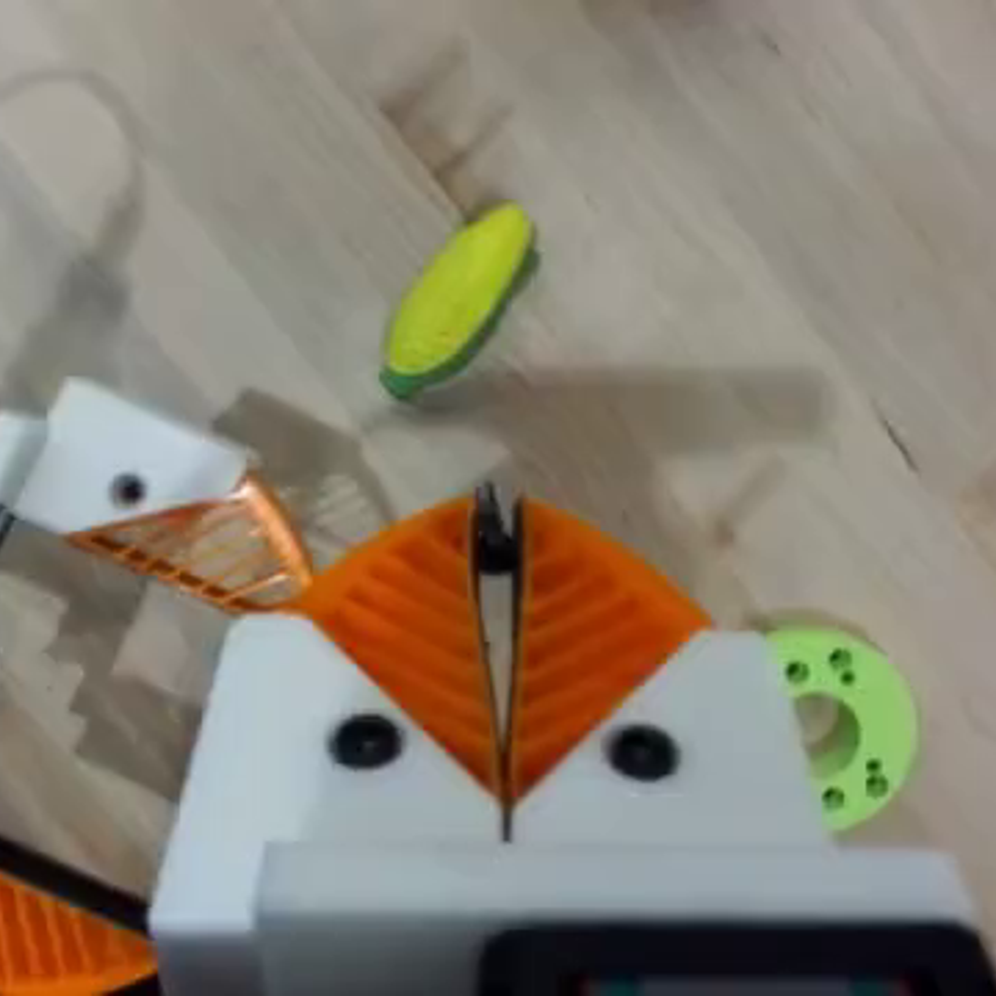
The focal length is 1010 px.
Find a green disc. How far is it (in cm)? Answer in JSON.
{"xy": [839, 676], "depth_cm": 43.3}
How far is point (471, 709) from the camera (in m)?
0.150
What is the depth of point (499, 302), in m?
0.415
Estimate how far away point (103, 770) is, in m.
0.456
